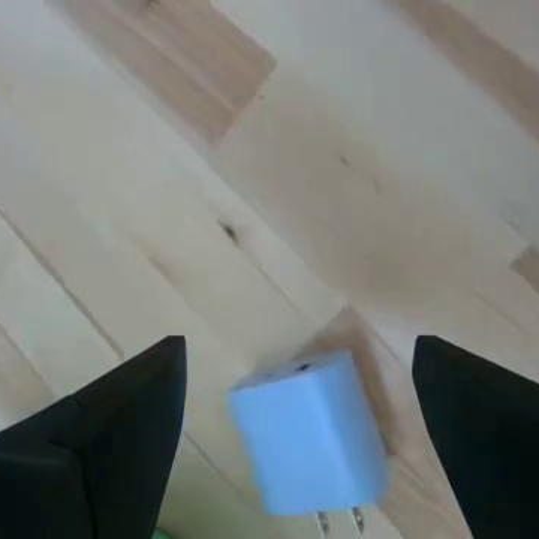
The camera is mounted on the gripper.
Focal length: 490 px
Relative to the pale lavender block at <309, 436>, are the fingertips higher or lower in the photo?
higher
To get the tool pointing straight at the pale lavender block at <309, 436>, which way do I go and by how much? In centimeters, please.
0.5 cm right; 4.1 cm down
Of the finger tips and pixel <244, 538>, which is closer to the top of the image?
the finger tips
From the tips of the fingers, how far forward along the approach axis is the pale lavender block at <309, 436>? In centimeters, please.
2.5 cm
